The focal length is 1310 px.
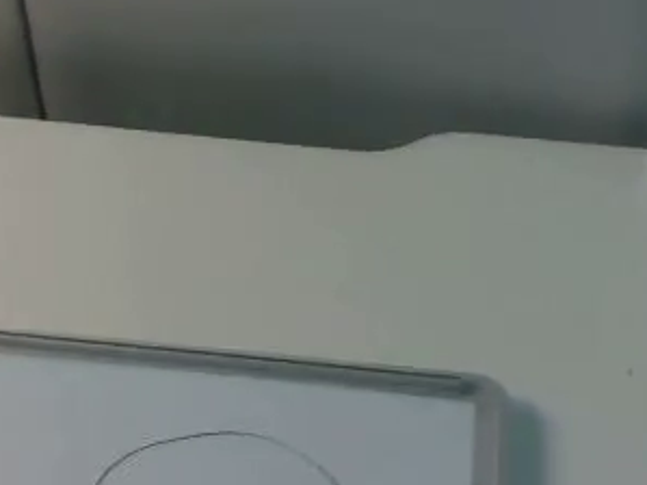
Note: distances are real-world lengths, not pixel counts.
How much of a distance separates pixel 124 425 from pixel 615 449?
0.23 m

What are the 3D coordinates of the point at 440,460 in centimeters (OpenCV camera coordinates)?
(5.3, 9.9, 59.1)

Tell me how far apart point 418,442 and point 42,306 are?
0.21 meters

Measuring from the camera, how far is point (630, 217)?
739mm

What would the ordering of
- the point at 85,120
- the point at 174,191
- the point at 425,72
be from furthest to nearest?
the point at 85,120
the point at 425,72
the point at 174,191

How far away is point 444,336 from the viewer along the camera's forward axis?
2.175ft

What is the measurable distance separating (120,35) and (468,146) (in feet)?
0.76

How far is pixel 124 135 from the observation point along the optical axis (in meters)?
0.80

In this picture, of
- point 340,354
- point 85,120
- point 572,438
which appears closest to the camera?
point 572,438

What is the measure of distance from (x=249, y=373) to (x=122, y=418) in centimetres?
6.6

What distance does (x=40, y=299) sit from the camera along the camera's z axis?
680 millimetres

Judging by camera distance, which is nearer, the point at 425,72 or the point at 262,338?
the point at 262,338

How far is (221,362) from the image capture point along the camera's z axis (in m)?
0.64

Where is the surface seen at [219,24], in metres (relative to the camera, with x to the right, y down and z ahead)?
(-0.064, -0.133, 0.820)

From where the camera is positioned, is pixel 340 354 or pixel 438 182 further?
pixel 438 182

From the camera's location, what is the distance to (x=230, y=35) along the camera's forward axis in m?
0.82

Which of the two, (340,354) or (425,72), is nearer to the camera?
(340,354)

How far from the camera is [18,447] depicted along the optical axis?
0.59 m

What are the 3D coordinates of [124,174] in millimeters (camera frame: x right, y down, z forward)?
(-115, -39, 765)

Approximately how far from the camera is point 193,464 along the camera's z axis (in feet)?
1.93

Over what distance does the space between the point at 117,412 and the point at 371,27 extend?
1.015 ft

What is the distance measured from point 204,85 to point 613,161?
263 millimetres

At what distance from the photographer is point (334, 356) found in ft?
2.13
